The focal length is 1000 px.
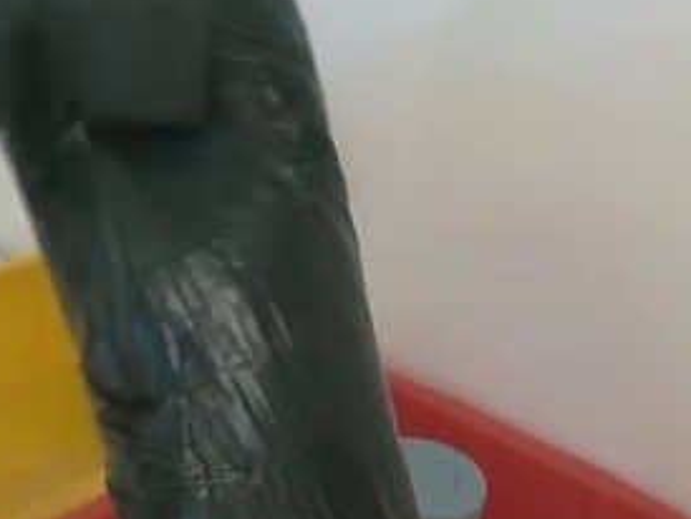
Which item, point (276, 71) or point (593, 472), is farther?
point (593, 472)

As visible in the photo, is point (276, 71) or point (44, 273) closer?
point (276, 71)

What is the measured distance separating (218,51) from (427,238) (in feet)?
1.095

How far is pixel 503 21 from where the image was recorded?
419 mm

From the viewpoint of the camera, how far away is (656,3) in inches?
15.04

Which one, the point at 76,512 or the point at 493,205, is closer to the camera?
the point at 76,512

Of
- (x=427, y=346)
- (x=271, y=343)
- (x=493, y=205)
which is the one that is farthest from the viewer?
(x=427, y=346)

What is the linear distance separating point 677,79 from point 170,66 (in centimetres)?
29.5

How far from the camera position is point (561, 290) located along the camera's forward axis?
0.428 metres

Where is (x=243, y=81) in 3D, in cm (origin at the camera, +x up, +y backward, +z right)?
(2.3, -13.3, -1.4)

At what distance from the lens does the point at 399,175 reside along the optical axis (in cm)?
46.4

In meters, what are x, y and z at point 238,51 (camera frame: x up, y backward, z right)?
(0.027, -0.134, -0.014)

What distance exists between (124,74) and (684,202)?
30.5cm

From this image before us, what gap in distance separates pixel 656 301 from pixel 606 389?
0.150ft

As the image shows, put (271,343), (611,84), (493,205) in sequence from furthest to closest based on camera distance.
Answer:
(493,205) > (611,84) > (271,343)

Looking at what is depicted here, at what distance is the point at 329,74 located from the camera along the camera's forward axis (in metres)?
0.476

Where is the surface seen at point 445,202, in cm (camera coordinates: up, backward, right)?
(2.4, -45.3, 4.4)

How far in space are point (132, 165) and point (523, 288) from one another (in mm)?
327

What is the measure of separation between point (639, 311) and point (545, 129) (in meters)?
0.083

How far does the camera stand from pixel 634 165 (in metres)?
0.399

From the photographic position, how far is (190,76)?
0.130 m

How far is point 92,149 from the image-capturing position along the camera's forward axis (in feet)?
0.432

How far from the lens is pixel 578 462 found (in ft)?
1.391
